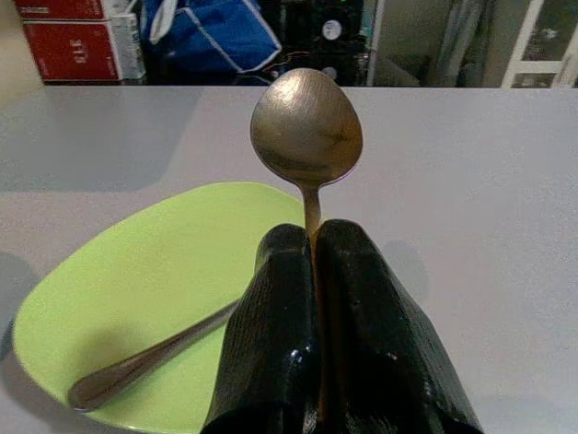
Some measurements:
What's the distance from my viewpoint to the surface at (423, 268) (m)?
Somewhere near 0.27 m.
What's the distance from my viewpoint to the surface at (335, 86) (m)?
Somewhere near 0.14 m.
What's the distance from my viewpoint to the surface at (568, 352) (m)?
Somewhere near 0.21 m.
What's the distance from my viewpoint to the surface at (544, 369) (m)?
Somewhere near 0.21 m.
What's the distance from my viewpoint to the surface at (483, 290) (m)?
Somewhere near 0.25 m.
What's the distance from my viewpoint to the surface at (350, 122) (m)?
Somewhere near 0.13 m.
